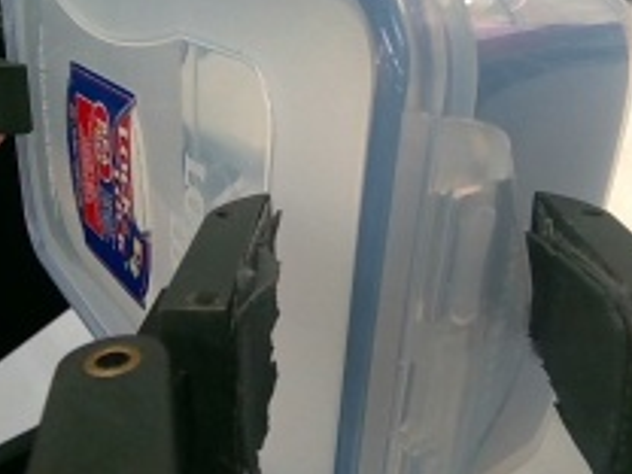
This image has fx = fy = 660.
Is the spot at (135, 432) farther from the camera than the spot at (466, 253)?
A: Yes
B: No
B
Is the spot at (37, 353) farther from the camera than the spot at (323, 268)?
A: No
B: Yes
B
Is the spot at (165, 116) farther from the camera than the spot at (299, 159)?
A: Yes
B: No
A
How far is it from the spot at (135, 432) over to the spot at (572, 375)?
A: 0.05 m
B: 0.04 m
A
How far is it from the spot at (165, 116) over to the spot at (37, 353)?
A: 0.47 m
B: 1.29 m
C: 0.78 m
A
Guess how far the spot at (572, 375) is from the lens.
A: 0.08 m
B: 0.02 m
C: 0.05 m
A
